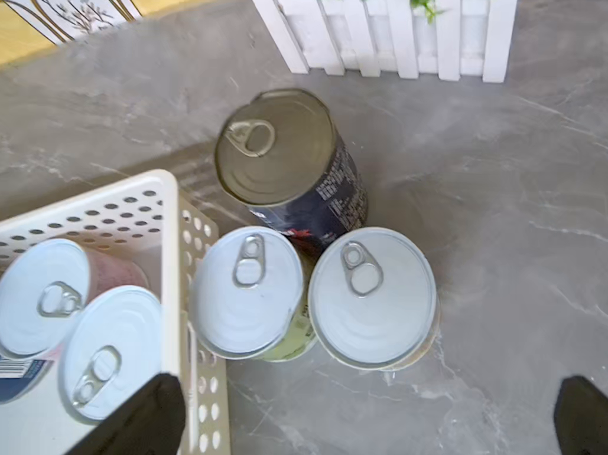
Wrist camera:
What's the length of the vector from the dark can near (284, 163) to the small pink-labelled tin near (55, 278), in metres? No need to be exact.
0.19 metres.
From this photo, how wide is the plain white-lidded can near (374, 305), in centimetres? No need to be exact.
7 centimetres.
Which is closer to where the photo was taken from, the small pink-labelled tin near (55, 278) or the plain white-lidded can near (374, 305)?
The plain white-lidded can.
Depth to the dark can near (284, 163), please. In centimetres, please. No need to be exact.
22 centimetres.
